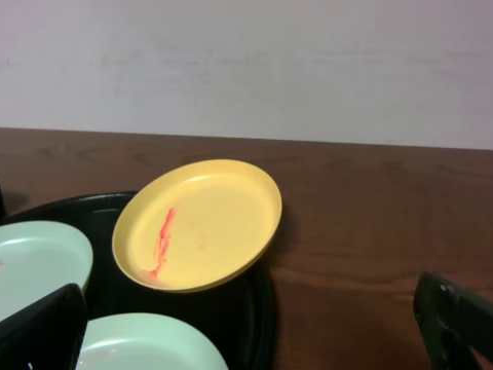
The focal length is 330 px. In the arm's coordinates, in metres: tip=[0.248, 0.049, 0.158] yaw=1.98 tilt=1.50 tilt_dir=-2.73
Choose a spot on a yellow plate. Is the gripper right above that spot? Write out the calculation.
Yellow plate: at (200, 223)
Where the gripper would land: below the picture
Gap right in the picture ≈ -0.051 m
Gap up in the picture ≈ 0.234 m
Picture right, in the arm's axes = (cos(yaw), sin(yaw)) = (cos(1.98), sin(1.98)) = (-0.398, 0.917)
Picture up, in the arm's axes = (-sin(yaw), cos(yaw)) = (-0.917, -0.398)
Move = gap right × picture right + gap up × picture up = -0.051 × (-0.398, 0.917) + 0.234 × (-0.917, -0.398) = (-0.194, -0.140) m
Target = tip + move = (0.248, 0.049) + (-0.194, -0.140) = (0.054, -0.091) m
Distance to move = √((-0.194)² + (-0.140)²) = 0.239 m
Lined up (within 0.02 m)? 0.239 ≥ 0.02, so no
